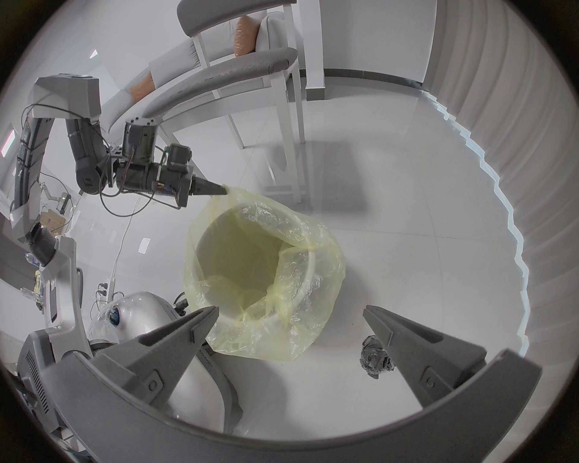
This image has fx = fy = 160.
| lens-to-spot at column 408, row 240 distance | 45.3 cm |
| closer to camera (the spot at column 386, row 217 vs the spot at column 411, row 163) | the spot at column 386, row 217 |
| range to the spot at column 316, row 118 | 81.2 cm |
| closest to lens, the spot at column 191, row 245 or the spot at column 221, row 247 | the spot at column 191, row 245 |
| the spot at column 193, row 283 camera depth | 23.9 cm |
